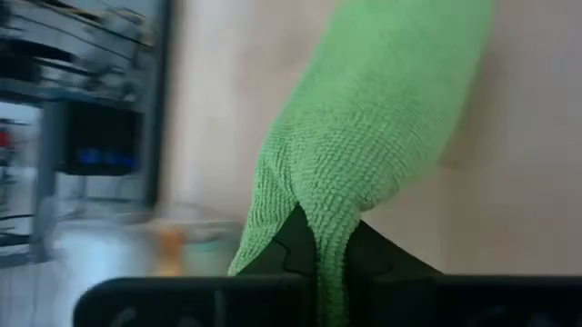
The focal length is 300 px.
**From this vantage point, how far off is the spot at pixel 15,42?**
roughly 216.9 cm

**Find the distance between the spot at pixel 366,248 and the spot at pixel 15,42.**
roughly 309.9 cm

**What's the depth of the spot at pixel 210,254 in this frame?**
roughly 22.2 cm

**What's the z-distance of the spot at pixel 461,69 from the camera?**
roughly 11.8 cm

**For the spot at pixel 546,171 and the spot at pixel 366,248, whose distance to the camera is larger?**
the spot at pixel 546,171

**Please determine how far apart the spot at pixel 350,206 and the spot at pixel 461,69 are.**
roughly 7.9 cm

